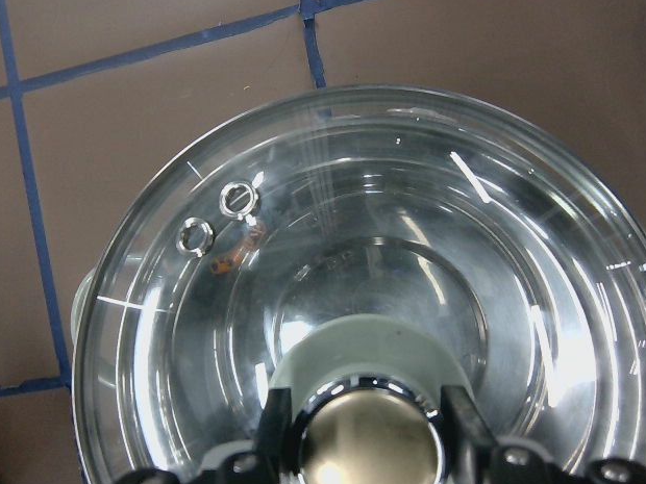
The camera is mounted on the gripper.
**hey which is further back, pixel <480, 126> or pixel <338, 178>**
Pixel <338, 178>.

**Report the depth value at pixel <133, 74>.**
Around 37.2 centimeters.

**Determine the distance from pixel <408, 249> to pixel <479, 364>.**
Around 7.3 centimeters.

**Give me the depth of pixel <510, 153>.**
Around 19.4 centimeters.

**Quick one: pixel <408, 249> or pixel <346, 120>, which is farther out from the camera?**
Pixel <408, 249>.

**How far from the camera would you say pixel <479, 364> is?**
Around 25.6 centimeters.

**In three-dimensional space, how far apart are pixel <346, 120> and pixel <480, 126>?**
Around 5.6 centimeters.

